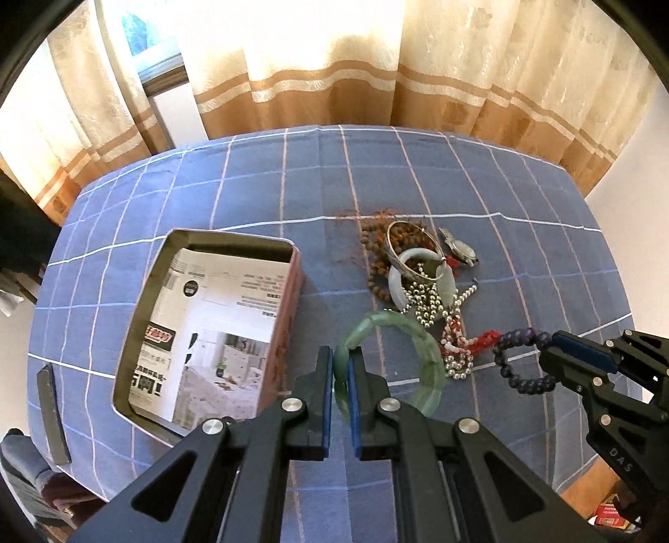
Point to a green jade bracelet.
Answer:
(418, 334)

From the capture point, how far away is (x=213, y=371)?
215mm

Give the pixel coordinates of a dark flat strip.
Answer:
(52, 414)

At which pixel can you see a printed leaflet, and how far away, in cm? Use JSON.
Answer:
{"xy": [218, 326], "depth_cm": 23.3}

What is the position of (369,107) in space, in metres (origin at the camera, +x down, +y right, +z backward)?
(-0.529, 0.096, -0.619)

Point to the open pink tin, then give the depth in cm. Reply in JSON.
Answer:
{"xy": [289, 309], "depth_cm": 21.6}

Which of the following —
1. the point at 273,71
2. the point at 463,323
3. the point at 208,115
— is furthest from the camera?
the point at 208,115

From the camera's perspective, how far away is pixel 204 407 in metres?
0.199

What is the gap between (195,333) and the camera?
9.00 inches

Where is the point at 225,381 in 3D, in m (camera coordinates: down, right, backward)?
(0.087, -0.104, -0.212)

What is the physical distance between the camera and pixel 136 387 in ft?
0.618

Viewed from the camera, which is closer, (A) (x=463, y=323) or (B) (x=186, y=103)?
(A) (x=463, y=323)

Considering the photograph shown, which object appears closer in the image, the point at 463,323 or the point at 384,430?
the point at 384,430

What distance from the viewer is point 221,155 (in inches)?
13.13

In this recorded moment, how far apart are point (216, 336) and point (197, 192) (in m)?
0.212

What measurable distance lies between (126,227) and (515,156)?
69.5cm

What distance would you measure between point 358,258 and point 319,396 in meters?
0.196

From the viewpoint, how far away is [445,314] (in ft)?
0.730

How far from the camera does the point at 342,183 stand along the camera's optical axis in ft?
1.017

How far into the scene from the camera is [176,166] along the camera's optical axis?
329 mm

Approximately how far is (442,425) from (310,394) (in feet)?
0.153
